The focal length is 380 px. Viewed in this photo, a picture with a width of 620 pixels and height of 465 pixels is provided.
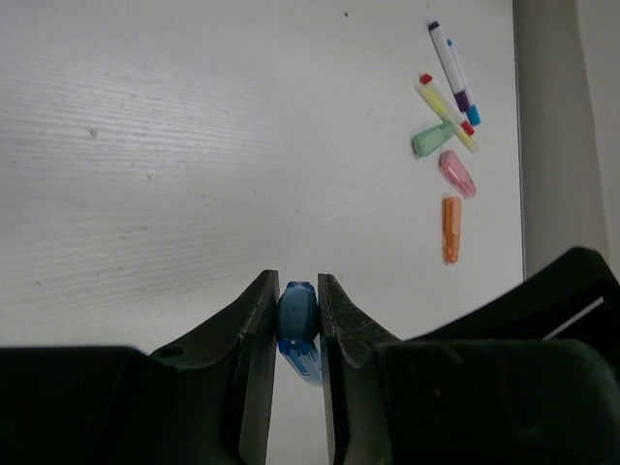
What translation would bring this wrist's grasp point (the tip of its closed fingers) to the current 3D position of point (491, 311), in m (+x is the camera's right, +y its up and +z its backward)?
(0.089, -0.018, -0.026)

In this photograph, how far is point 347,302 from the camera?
0.107 metres

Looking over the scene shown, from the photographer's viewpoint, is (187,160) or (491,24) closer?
(187,160)

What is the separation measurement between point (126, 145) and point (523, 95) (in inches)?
27.67

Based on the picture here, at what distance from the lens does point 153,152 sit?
254mm

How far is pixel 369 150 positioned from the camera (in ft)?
1.293

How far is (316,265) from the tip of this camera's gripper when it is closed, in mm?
200

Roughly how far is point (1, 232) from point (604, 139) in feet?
2.489

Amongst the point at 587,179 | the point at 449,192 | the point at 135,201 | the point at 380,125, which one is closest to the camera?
the point at 135,201

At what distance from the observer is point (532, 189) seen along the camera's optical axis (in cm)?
69.6

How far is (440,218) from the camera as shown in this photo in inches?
19.01

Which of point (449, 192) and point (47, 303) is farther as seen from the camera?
point (449, 192)

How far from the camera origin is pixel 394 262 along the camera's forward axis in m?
0.423

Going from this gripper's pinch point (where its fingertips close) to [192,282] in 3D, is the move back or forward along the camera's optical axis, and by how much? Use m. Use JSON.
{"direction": "forward", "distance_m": 0.123}

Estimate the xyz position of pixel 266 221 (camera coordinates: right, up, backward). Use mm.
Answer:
(-38, 14, -313)

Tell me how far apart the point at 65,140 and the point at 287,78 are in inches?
7.09

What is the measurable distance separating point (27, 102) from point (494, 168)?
57.9 cm

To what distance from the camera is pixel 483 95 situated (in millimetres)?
557

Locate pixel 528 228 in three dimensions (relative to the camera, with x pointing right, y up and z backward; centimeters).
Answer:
(38.8, 1.8, -67.8)

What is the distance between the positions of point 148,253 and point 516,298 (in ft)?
0.718

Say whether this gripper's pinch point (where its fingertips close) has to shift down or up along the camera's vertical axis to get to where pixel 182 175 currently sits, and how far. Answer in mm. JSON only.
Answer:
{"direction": "up", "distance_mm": 60}

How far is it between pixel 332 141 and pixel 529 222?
49.6 centimetres

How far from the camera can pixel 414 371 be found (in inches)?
1.29

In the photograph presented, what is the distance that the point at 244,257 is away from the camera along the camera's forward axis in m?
0.300

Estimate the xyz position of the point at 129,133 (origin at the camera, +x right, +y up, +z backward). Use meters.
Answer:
(-0.119, 0.068, -0.244)

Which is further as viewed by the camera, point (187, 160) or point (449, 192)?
point (449, 192)

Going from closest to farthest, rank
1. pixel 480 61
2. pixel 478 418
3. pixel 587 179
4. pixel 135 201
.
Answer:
pixel 478 418 → pixel 135 201 → pixel 480 61 → pixel 587 179
